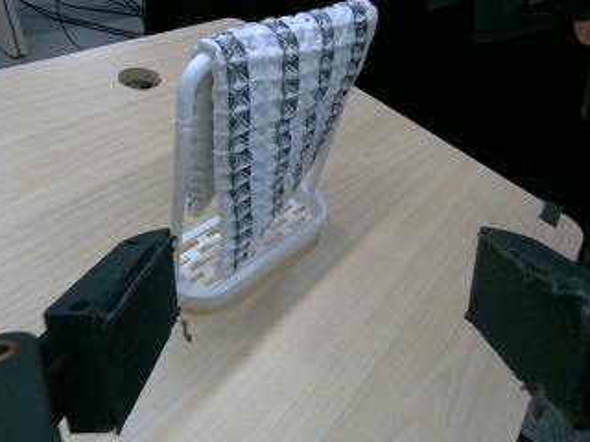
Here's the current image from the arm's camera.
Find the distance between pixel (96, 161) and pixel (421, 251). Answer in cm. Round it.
32 cm
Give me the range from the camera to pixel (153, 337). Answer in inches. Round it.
3 in
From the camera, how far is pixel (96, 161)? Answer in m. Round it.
0.38 m
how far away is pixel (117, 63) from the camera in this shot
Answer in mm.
492 mm
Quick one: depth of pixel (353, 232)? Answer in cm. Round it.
39 cm
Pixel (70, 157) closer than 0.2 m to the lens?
no
